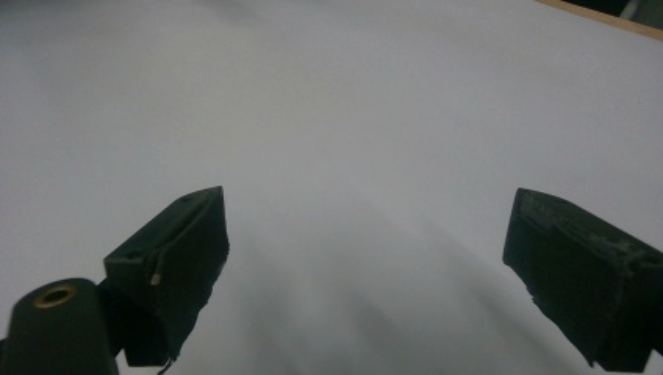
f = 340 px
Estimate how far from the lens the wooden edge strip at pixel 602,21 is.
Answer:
About 33.3 centimeters from the camera.
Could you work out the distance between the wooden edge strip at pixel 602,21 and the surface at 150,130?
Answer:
I get 41.9 centimeters.
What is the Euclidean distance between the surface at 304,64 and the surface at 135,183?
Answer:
Somewhere around 15.1 centimeters.
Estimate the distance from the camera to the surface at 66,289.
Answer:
Looks like 6.1 centimeters.
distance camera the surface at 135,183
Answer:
Looks like 17.5 centimeters.
